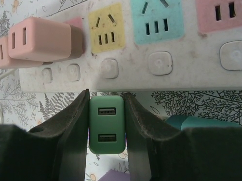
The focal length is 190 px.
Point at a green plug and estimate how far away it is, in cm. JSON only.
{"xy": [106, 123], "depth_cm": 13.1}
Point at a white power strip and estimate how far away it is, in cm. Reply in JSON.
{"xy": [186, 66], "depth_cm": 11.3}
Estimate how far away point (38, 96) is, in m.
0.27
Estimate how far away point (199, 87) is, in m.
0.11
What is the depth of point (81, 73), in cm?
16.9
